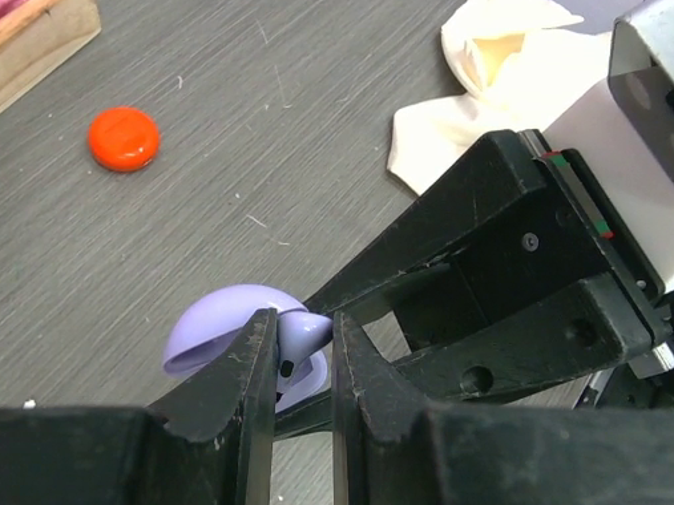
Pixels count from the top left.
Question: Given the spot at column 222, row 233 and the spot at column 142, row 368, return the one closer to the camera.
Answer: The spot at column 142, row 368

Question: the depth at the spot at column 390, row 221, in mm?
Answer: Around 409 mm

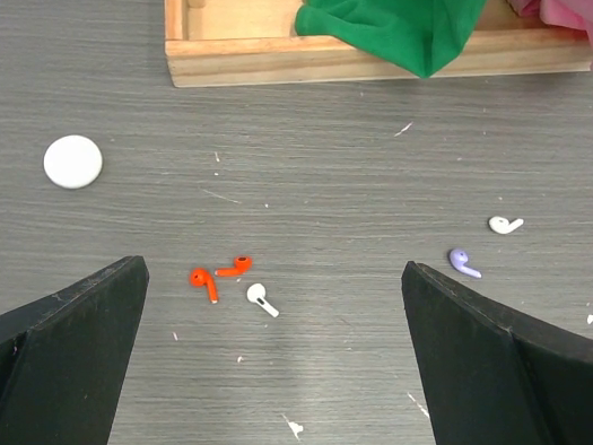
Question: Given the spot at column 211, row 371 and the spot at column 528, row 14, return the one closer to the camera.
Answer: The spot at column 211, row 371

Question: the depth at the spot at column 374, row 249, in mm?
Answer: Around 403 mm

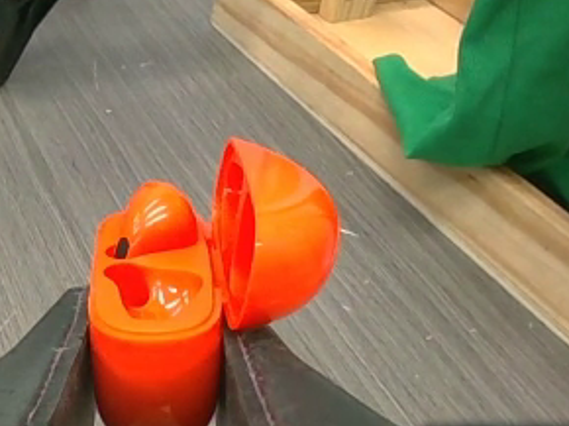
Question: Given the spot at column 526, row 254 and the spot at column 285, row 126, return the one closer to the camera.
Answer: The spot at column 526, row 254

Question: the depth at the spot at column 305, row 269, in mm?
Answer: Around 114 mm

